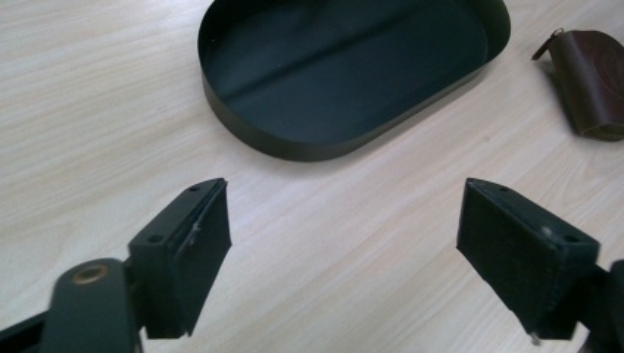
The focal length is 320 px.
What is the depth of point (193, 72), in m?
0.239
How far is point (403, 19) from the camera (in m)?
0.305
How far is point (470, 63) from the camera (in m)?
0.303
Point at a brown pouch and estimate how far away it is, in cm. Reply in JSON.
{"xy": [586, 52], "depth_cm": 29.0}
